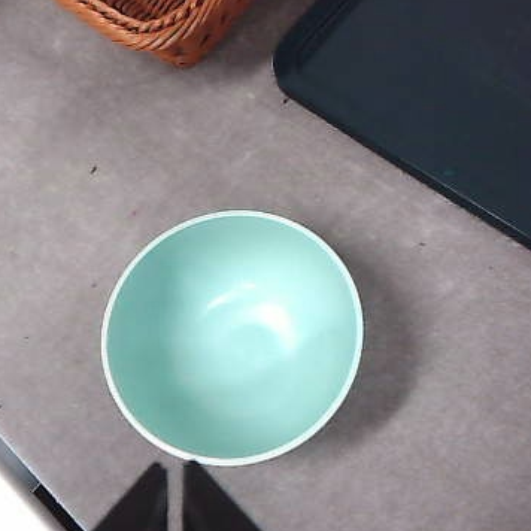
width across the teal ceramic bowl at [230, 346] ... 117 mm.
